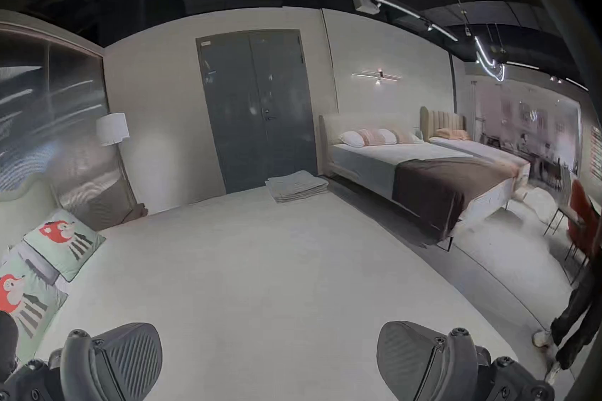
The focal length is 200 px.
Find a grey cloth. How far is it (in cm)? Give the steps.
Pixel: (301, 185)
Endpoints: (270, 191), (324, 179)
Apparent size = √((324 - 270)² + (191 - 179)²) = 55 px
True size ≈ 32.2 cm
Distance = focal length · true size / apparent size = 200 · 32.2 / 55 = 117.1 cm
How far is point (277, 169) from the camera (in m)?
2.887
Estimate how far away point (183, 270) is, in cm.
66.3
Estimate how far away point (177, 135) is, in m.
2.332
